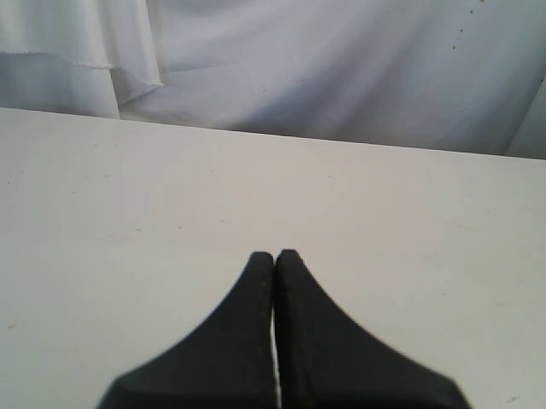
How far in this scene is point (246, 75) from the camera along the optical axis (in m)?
0.811

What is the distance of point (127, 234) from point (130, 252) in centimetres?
3.0

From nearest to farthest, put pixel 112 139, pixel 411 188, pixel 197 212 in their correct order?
pixel 197 212 → pixel 411 188 → pixel 112 139

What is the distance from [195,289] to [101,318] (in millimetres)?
80

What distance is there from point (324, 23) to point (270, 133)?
231 millimetres

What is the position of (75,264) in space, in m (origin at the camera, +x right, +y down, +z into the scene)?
(-0.185, 0.075, 0.400)

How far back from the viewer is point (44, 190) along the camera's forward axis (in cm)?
50.7

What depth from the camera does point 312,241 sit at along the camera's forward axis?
455 millimetres

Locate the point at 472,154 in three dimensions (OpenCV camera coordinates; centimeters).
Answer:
(32.3, -5.0, 68.0)

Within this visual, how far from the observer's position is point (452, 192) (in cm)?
57.0

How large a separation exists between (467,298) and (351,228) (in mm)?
136

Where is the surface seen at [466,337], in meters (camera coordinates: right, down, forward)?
(0.164, 0.128, 0.357)

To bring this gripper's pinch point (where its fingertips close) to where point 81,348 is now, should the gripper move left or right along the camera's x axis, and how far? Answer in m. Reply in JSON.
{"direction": "left", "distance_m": 0.145}

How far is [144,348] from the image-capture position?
32.6 cm

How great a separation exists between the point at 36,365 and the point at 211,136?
1.404ft

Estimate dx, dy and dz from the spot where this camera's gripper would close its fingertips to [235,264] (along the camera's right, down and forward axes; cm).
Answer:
(-3.7, 4.6, 29.5)

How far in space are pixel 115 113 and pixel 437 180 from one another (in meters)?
0.599

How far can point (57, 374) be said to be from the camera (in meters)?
0.302

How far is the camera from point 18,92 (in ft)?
2.613

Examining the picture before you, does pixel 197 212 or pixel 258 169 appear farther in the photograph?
pixel 258 169

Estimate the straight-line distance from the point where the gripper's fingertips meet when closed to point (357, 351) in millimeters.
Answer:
54

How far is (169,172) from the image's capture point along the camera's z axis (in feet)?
1.849

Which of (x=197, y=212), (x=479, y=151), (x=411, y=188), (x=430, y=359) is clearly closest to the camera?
(x=430, y=359)

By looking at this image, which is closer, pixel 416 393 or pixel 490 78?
pixel 416 393

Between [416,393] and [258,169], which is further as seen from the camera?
[258,169]

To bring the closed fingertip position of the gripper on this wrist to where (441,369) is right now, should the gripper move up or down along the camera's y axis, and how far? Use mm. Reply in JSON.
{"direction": "down", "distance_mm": 110}

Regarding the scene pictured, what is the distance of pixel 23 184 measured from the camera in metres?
0.515
